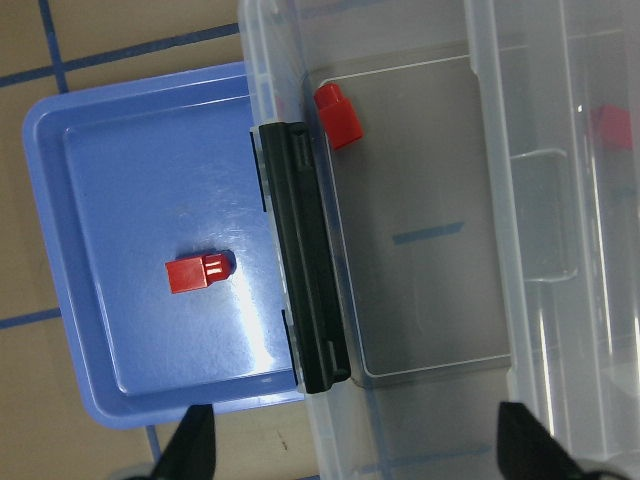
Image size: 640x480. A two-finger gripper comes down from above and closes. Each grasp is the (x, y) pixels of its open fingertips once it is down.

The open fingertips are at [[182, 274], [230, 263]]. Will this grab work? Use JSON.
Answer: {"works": false, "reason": "finger_hits_object"}

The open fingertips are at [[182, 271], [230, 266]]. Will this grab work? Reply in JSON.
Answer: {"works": false, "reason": "finger_hits_object"}

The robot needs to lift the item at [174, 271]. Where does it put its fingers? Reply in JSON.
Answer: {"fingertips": [[197, 244], [208, 294]]}

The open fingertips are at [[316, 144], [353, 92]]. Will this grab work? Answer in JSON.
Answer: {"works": true}

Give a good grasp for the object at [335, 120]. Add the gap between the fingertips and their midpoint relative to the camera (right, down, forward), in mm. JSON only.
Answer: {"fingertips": [[311, 128], [362, 106]], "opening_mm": 53, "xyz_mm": [12, -118, 449]}

